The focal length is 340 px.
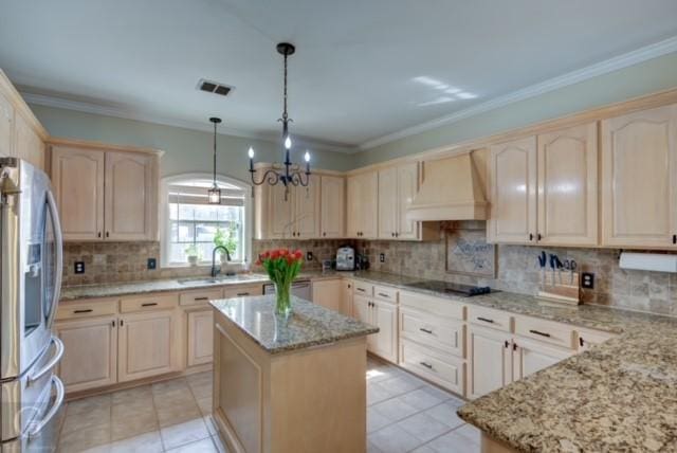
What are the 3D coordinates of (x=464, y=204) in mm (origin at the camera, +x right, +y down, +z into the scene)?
(1159, -199, 3141)

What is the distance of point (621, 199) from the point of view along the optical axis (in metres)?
2.31

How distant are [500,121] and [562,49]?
971 millimetres

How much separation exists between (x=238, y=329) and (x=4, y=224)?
49.9 inches

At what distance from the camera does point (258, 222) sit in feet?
14.4

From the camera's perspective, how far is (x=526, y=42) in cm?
239

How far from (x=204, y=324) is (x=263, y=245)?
131 centimetres

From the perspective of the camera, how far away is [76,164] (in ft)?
10.6

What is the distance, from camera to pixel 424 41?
2383 millimetres

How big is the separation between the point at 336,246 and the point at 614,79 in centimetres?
367

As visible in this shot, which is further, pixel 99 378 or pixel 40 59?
pixel 99 378

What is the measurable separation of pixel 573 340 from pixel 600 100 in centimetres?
188

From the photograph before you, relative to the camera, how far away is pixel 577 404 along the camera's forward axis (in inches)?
43.7

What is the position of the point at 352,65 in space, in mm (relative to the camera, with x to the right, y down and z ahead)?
(113, -1278, 2713)

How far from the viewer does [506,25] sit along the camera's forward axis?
220 cm

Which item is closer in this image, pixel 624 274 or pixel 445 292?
pixel 624 274

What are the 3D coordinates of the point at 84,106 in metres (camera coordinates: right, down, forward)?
(-2.59, -1.22, 3.49)

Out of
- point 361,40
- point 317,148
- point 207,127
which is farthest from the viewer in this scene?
point 317,148

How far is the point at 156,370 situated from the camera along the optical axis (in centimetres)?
335

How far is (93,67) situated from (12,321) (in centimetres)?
207

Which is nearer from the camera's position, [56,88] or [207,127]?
[56,88]

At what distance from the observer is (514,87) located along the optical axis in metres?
3.10

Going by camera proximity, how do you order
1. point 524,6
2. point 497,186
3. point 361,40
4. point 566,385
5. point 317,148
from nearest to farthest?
point 566,385 → point 524,6 → point 361,40 → point 497,186 → point 317,148
